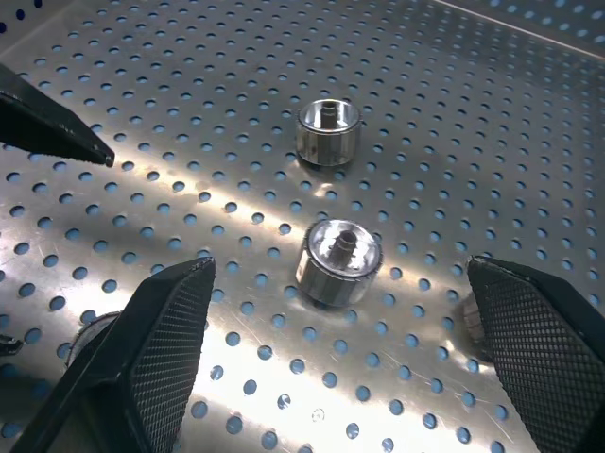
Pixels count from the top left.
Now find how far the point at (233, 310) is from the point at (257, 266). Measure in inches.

1.0 inches

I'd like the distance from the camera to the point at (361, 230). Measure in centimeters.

18.1 centimeters

